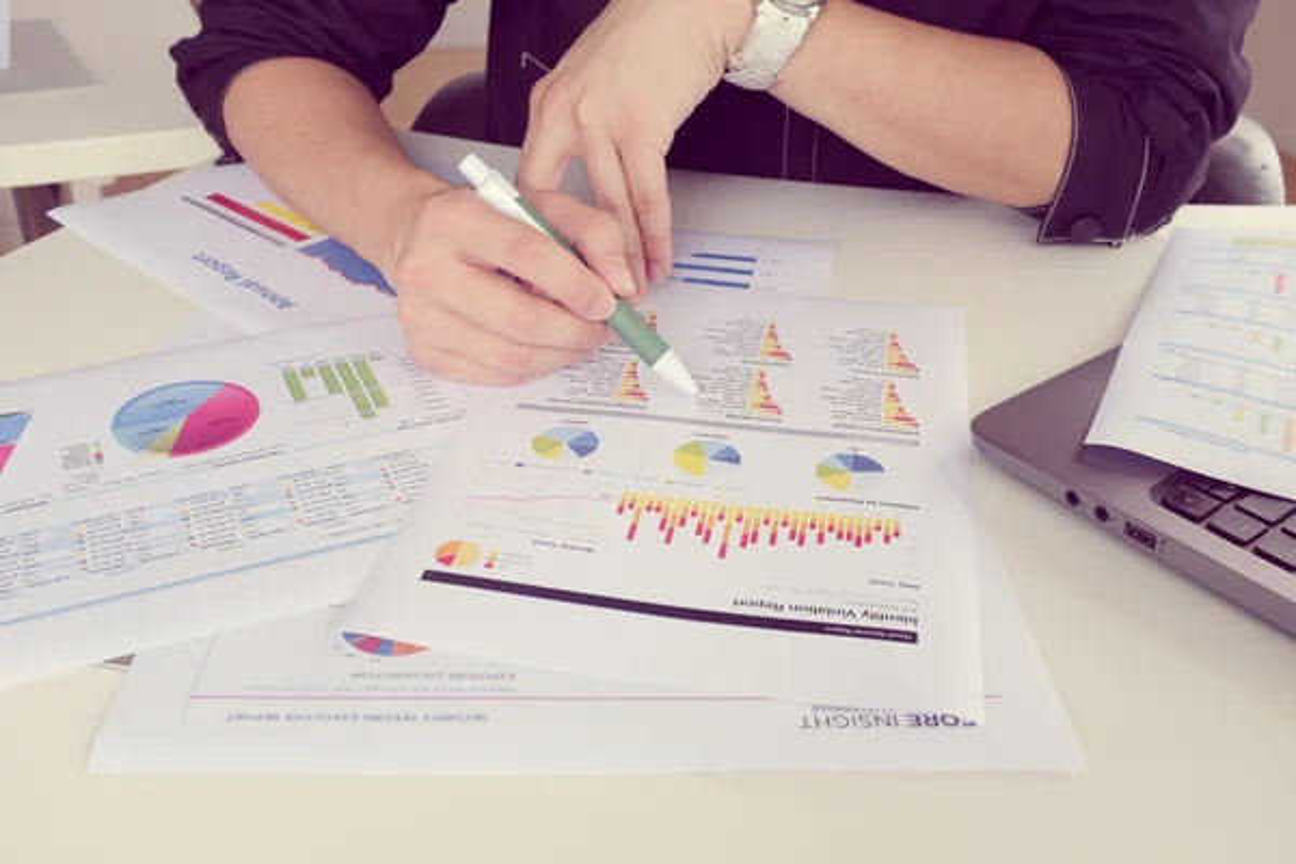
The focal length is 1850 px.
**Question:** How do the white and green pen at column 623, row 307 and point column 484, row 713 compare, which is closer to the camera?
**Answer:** point column 484, row 713

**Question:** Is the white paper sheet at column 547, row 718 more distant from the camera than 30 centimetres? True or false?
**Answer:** true

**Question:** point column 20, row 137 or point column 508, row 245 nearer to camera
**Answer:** point column 508, row 245

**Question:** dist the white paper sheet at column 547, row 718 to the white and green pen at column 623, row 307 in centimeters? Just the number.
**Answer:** 19.8

